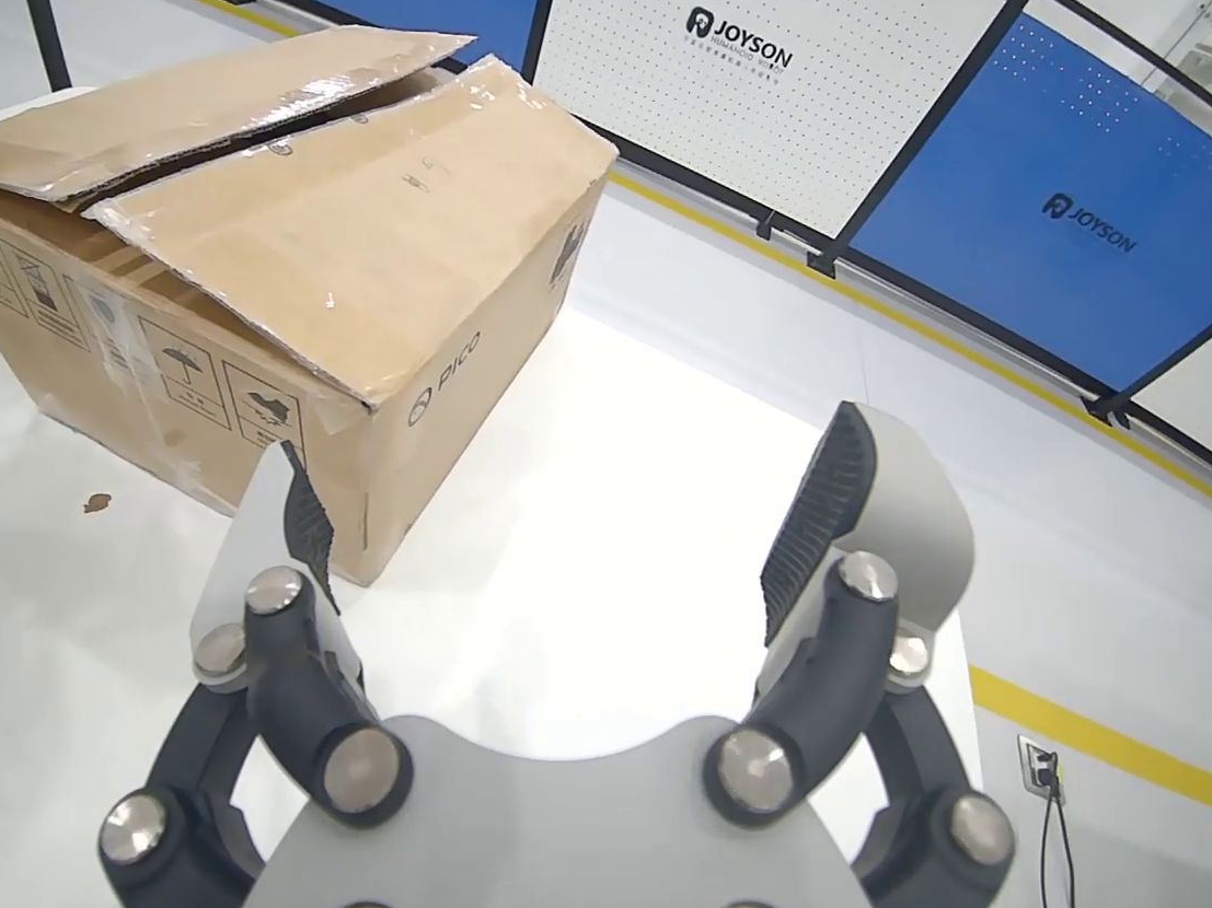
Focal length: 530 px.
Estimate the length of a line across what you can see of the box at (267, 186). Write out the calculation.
Actual size: about 30.4 cm
Edges: (93, 438), (375, 30)
Size in pixels = sqrt((375 - 93)^2 + (438 - 30)^2) = 496 px
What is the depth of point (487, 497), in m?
0.362
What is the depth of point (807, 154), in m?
2.125
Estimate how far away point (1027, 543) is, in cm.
155.6
